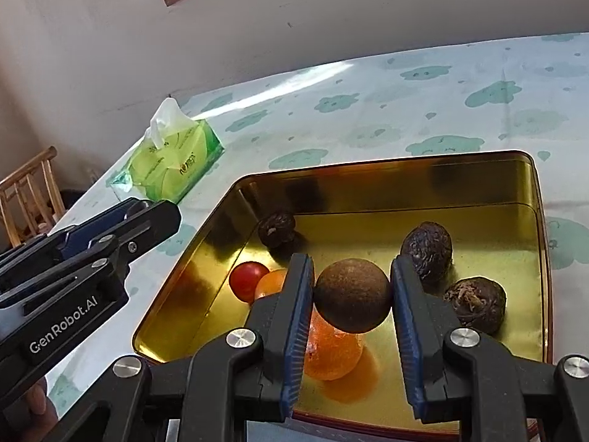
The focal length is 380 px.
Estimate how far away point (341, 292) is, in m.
0.11
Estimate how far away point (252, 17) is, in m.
0.77
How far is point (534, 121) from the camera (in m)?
0.33
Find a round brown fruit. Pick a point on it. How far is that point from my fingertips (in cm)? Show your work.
Where the fingertips would meet: pixel (355, 273), depth ≈ 12.9 cm
Round brown fruit: pixel (352, 293), depth ≈ 10.5 cm
Forward = object depth - fingertip depth = 10.5 - 12.9 = -2.4 cm
Right of the fingertips ≈ -0.1 cm
Down from the fingertips ≈ -0.1 cm
Straight-line distance = sqrt(forward^2 + right^2 + down^2) = sqrt((-2.4)^2 + (-0.1)^2 + (-0.1)^2) = 2.4 cm
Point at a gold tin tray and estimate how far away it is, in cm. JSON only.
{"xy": [352, 210], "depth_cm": 30.6}
